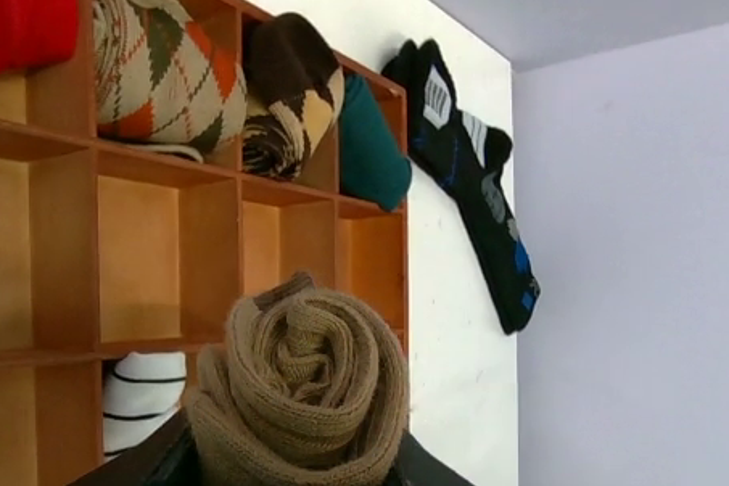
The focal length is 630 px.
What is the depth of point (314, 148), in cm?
33.7
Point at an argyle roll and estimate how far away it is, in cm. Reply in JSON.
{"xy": [168, 76], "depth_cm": 27.1}
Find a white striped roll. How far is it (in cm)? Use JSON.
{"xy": [147, 398], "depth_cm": 26.4}
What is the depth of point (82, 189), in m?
0.250
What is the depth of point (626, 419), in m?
0.743
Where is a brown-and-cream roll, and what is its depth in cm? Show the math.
Location: (290, 90)
Opposite edges: (293, 13), (293, 179)
Size in the image = 179 - 13 = 166 px
Physical size: about 8.2 cm
Depth = focal length * physical size / size in the image = 630 * 8.2 / 166 = 31.1 cm
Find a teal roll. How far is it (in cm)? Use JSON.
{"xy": [372, 145], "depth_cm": 39.9}
